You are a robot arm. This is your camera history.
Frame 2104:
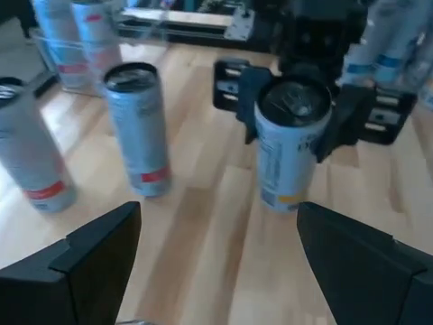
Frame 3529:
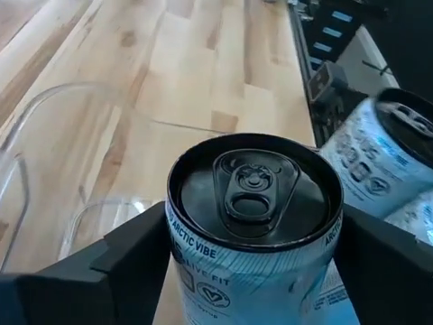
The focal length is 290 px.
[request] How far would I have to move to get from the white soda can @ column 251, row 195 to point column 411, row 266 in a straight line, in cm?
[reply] 4.4
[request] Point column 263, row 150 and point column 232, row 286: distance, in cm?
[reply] 4.9
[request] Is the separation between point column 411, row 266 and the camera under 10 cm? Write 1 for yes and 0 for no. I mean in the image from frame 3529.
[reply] 1
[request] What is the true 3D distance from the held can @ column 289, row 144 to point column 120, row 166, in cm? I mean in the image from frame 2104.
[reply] 25.7
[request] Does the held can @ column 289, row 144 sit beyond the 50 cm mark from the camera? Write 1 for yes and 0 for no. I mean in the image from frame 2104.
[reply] 0
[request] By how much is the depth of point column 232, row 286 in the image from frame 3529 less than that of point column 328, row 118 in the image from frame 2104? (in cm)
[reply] 15.9
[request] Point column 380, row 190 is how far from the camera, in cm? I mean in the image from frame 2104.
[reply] 38.7
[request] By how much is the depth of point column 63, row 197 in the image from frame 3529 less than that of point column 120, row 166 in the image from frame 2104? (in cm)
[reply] 16.6
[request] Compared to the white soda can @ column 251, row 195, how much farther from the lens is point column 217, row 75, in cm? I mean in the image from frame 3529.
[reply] 30.1
